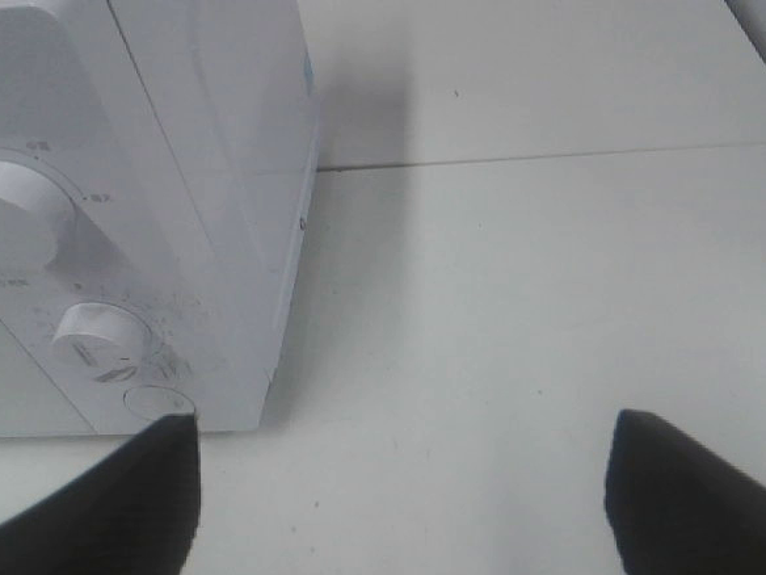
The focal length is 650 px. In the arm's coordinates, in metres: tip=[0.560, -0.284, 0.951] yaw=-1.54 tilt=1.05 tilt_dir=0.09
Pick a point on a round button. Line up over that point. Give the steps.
Round button: at (29, 213)
Where the gripper would land: below the image
Gap right in the image ≈ -0.129 m
Gap up in the image ≈ 0.110 m
Image right, in the arm's axes = (cos(yaw), sin(yaw)) = (cos(-1.54), sin(-1.54)) = (0.031, -1.000)
Image up, in the arm's axes = (-sin(yaw), cos(yaw)) = (1.000, 0.031)
Move = gap right · image right + gap up · image up = -0.129 · (0.031, -1.000) + 0.110 · (1.000, 0.031) = (0.106, 0.132) m
Target = tip + move = (0.560, -0.284) + (0.106, 0.132) = (0.666, -0.152) m
Length of the move = √(0.106² + 0.132²) = 0.169 m
Already lined up (within 0.02 m)? 0.169 ≥ 0.02, so no
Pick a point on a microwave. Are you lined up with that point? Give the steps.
Microwave: at (151, 125)
Where the gripper would land: below the image
Gap right in the image ≈ -0.094 m
Gap up in the image ≈ 0.150 m
Image right, in the arm's axes = (cos(yaw), sin(yaw)) = (cos(-1.54), sin(-1.54)) = (0.031, -1.000)
Image up, in the arm's axes = (-sin(yaw), cos(yaw)) = (1.000, 0.031)
Move = gap right · image right + gap up · image up = -0.094 · (0.031, -1.000) + 0.150 · (1.000, 0.031) = (0.147, 0.099) m
Target = tip + move = (0.560, -0.284) + (0.147, 0.099) = (0.707, -0.185) m
Length of the move = √(0.147² + 0.099²) = 0.177 m
Lined up (within 0.02 m)? 0.177 ≥ 0.02, so no
